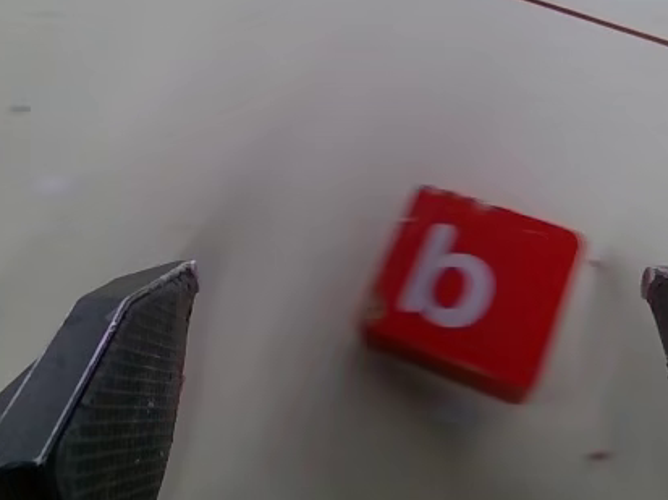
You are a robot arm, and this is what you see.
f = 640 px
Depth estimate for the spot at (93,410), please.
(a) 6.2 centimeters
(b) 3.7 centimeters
(a) 6.2 centimeters
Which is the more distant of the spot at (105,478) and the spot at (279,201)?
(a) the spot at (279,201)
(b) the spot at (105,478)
(a) the spot at (279,201)
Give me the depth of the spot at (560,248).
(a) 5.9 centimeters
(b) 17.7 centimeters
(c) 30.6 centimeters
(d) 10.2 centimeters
(d) 10.2 centimeters
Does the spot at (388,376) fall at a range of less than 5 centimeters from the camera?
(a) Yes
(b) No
(b) No
